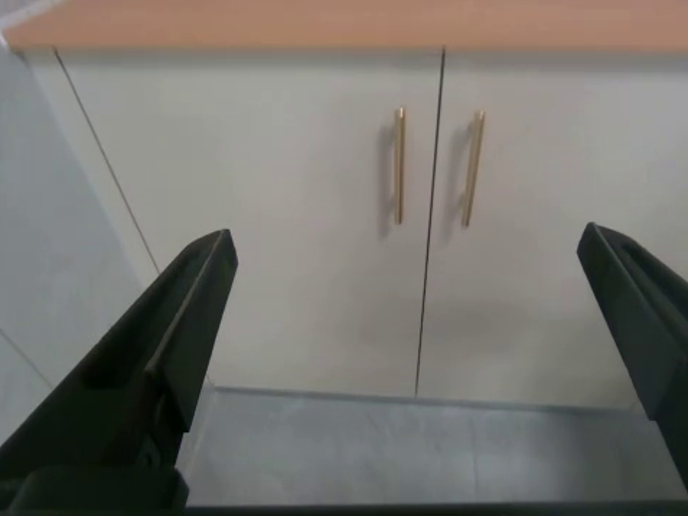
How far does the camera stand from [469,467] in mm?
886

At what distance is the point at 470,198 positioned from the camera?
0.516m

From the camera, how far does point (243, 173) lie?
55.7 centimetres

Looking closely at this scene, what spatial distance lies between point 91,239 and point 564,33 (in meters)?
0.588

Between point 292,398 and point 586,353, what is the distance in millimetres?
590

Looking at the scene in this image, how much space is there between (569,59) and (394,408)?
75.4cm

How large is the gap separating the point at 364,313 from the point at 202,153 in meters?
0.331

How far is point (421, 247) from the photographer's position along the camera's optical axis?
0.612 meters

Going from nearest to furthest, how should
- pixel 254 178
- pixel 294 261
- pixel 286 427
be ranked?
1. pixel 254 178
2. pixel 294 261
3. pixel 286 427

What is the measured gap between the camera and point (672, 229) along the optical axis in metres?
0.548

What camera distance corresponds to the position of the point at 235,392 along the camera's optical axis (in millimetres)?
1019

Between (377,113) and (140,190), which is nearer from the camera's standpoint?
(377,113)

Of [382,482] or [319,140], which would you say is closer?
[319,140]

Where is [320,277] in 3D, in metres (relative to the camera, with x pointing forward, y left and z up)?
(0.672, 0.034, -0.027)

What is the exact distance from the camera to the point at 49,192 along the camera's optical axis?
551 millimetres

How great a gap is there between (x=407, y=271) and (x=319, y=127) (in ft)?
0.791

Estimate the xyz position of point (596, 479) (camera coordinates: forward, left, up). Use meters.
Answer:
(0.854, -0.480, -0.422)

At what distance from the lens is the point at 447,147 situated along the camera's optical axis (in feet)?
1.646

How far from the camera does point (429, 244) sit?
23.91 inches

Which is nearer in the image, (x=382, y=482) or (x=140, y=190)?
(x=140, y=190)

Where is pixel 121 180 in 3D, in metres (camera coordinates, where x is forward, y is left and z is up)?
(0.587, 0.271, 0.095)

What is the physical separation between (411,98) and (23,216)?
1.412 ft

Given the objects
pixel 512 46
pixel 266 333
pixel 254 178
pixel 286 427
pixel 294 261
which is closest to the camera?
pixel 512 46
